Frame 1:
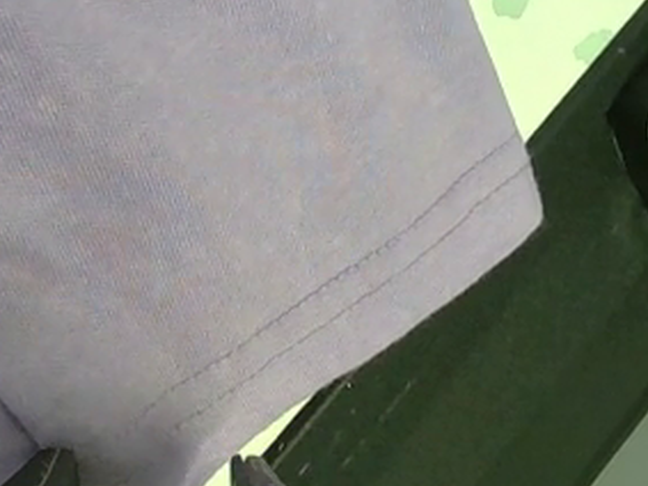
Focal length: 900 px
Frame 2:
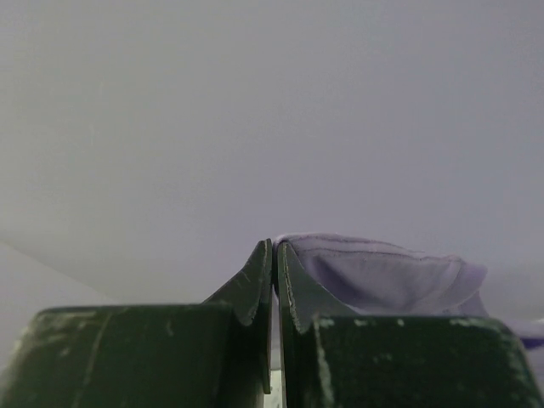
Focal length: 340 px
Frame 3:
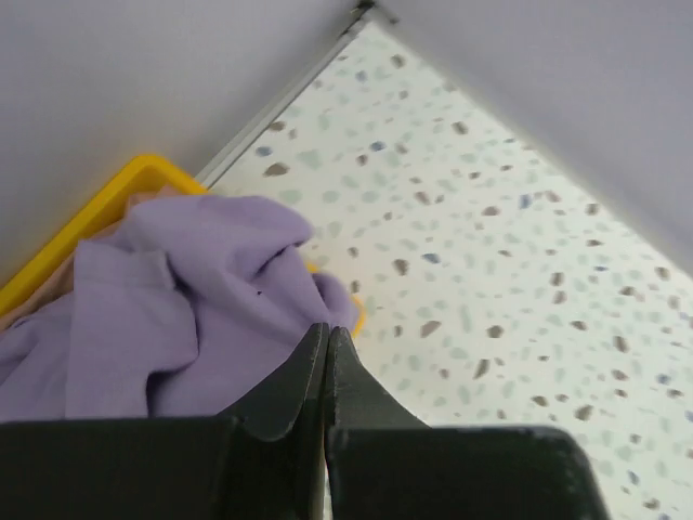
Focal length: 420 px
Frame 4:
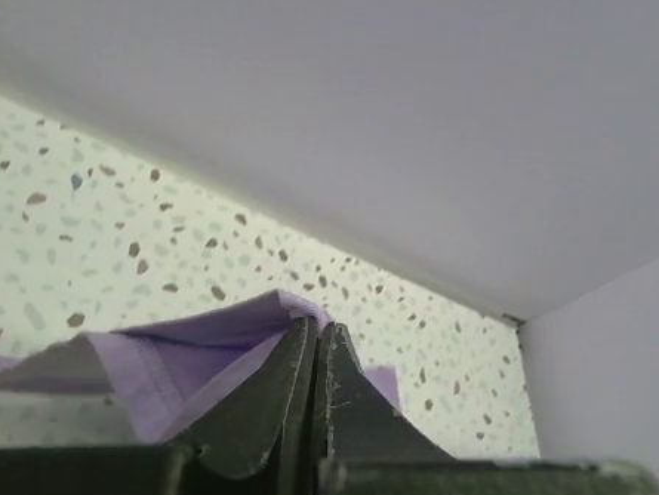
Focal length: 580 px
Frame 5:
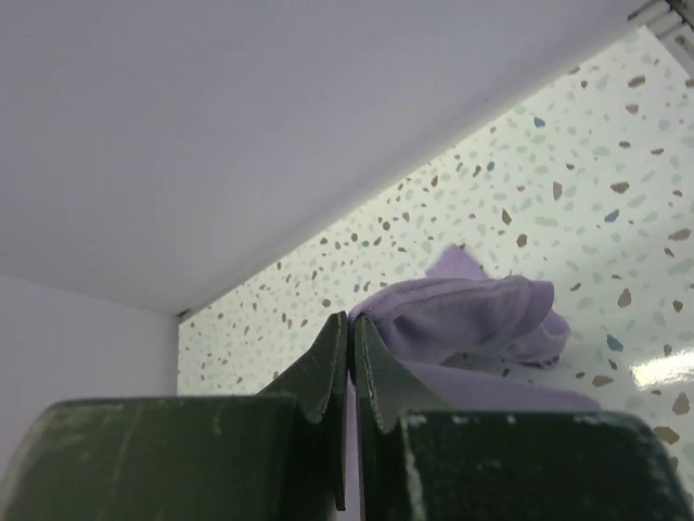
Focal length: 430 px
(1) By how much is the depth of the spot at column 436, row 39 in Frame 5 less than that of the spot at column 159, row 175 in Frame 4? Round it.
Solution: 19cm.
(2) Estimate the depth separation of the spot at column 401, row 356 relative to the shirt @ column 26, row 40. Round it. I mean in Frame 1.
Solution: 8cm.
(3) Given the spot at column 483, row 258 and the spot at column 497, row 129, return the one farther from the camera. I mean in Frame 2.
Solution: The spot at column 483, row 258.
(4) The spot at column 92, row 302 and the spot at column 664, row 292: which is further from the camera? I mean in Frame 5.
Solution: The spot at column 92, row 302.
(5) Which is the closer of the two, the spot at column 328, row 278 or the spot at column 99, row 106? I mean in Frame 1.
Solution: The spot at column 99, row 106.
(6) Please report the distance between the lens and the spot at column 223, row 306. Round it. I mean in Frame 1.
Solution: 16cm.
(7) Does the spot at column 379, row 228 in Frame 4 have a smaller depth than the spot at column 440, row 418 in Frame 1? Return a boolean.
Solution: False
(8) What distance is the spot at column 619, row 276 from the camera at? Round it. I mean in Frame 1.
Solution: 25cm.
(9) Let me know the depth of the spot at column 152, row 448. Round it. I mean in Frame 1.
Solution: 15cm.
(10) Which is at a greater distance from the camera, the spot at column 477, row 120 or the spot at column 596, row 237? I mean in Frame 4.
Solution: The spot at column 596, row 237.
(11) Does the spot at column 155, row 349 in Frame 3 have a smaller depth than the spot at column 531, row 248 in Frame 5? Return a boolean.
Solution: True
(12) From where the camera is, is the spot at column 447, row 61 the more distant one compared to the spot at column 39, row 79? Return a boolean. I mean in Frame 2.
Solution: False
